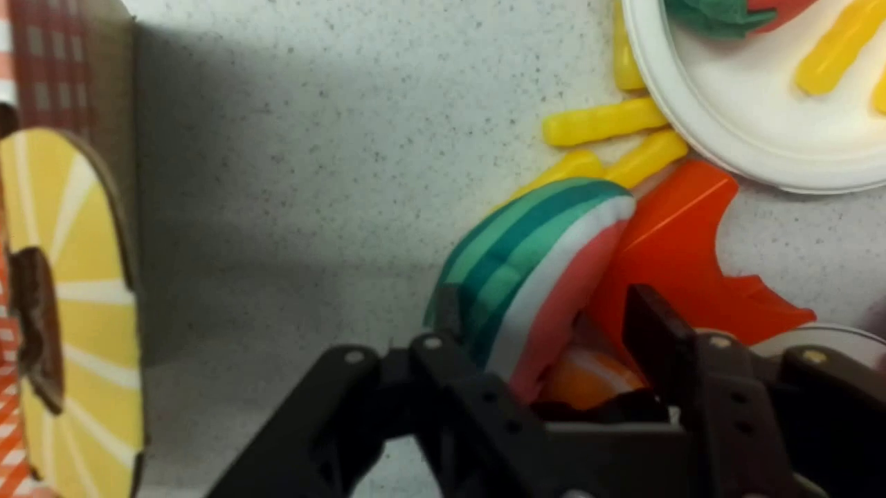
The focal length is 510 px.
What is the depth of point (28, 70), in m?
0.098
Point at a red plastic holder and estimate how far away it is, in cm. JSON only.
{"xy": [678, 255], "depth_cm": 17.4}
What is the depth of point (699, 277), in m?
0.176
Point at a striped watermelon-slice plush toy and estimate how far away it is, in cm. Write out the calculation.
Location: (532, 255)
Edge pixels: (463, 237), (588, 301)
Span in the image = √((588 − 463)² + (301 − 237)²) = 140 px
True span ≈ 4.6 cm
Distance = focal length × true span ÷ span in the image = 510 × 4.6 ÷ 140 = 16.8 cm
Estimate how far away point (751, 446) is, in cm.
8.2
